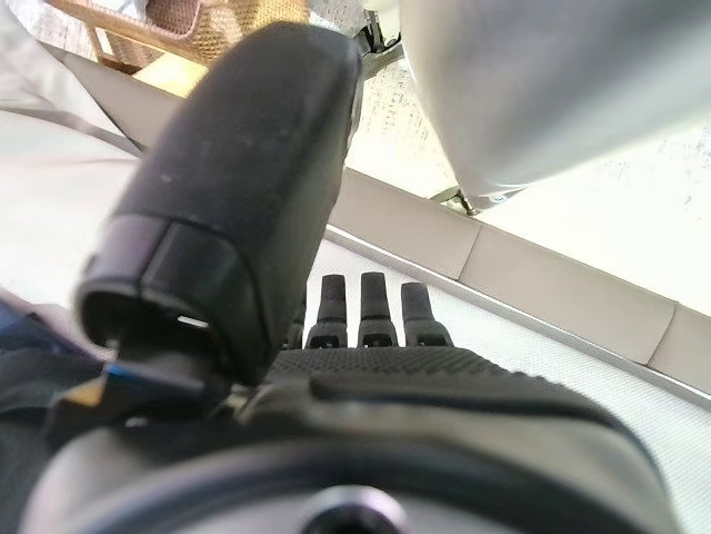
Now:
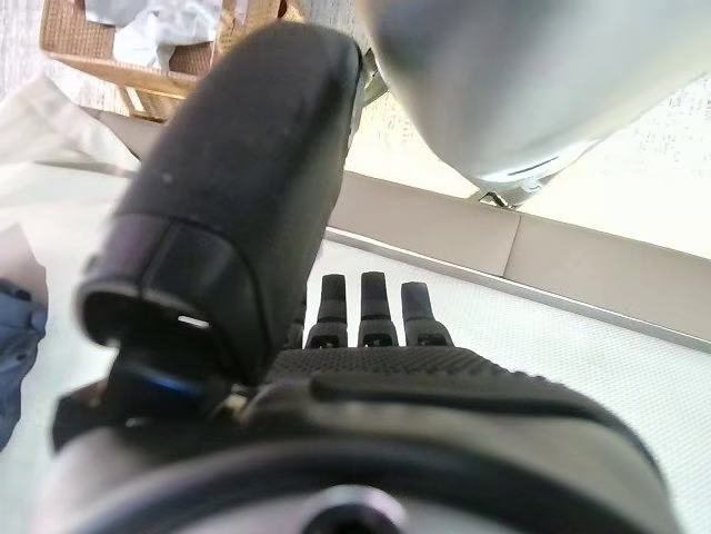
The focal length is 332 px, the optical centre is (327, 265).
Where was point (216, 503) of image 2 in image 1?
on the gripper
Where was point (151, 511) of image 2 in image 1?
on the gripper
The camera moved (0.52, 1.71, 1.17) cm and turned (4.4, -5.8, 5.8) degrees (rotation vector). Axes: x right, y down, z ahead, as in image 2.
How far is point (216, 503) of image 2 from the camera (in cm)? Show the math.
Match in image 1: it moves with the camera, so can't triangulate
Depth by eye ≈ 4.6 cm
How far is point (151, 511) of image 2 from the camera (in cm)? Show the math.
Match in image 1: it moves with the camera, so can't triangulate
Depth by eye ≈ 4.5 cm
